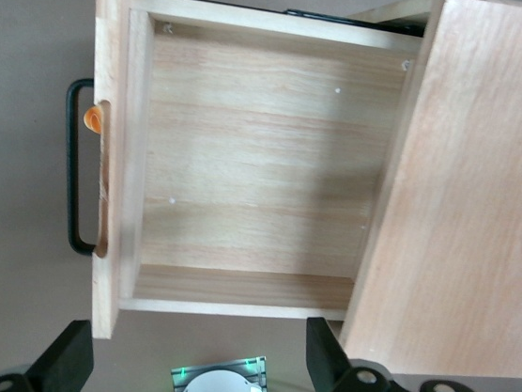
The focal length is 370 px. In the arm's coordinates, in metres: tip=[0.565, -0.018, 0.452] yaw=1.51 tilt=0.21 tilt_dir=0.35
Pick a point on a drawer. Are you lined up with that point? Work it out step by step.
Drawer: at (259, 176)
Going straight down, the gripper lands at: (192, 160)
Gap right in the image ≈ 0.073 m
Gap up in the image ≈ -0.021 m
Image right, in the arm's axes = (cos(yaw), sin(yaw)) = (cos(1.51), sin(1.51)) = (0.061, 0.998)
Image up, in the arm's axes = (-sin(yaw), cos(yaw)) = (-0.998, 0.061)
Move = gap right * image right + gap up * image up = 0.073 * (0.061, 0.998) + (-0.021) * (-0.998, 0.061) = (0.025, 0.072) m
New position = tip + move = (0.565, -0.018) + (0.025, 0.072) = (0.590, 0.054) m
Length of the move = sqrt(0.025^2 + 0.072^2) = 0.076 m
Lined up (within 0.02 m)? 0.076 >= 0.02, so no
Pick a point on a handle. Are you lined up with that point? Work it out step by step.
Handle: at (71, 176)
Going straight down, the gripper lands at: (192, 160)
Gap right in the image ≈ -0.113 m
Gap up in the image ≈ 0.001 m
Image right, in the arm's axes = (cos(yaw), sin(yaw)) = (cos(1.51), sin(1.51)) = (0.061, 0.998)
Image up, in the arm's axes = (-sin(yaw), cos(yaw)) = (-0.998, 0.061)
Move = gap right * image right + gap up * image up = -0.113 * (0.061, 0.998) + 0.001 * (-0.998, 0.061) = (-0.008, -0.113) m
New position = tip + move = (0.565, -0.018) + (-0.008, -0.113) = (0.557, -0.131) m
Length of the move = sqrt((-0.008)^2 + (-0.113)^2) = 0.113 m
Lined up (within 0.02 m)? 0.113 >= 0.02, so no
